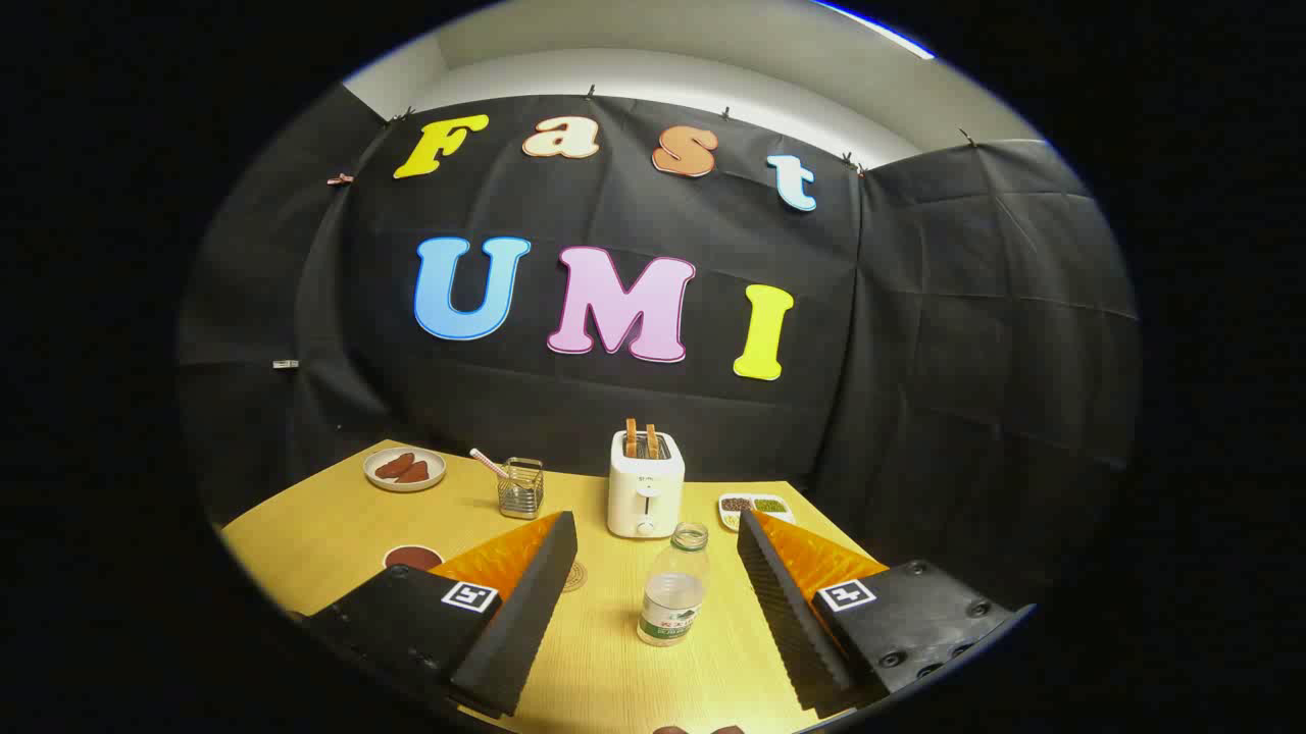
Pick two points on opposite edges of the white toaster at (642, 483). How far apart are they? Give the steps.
True span ≈ 11.0 cm
Endpoints: (609, 482), (681, 486)
Span in the image = √((681 − 609)² + (486 − 482)²) = 72 px
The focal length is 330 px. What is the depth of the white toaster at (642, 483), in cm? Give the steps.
Distance = focal length × true span ÷ span in the image = 330 × 11.0 ÷ 72 = 50.4 cm
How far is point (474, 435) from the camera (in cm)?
74.6
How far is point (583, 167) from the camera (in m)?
0.708
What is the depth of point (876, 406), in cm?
87.5
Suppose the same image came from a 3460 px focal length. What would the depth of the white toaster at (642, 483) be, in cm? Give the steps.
Distance = focal length × true span ÷ span in the image = 3460 × 11.0 ÷ 72 = 528.6 cm
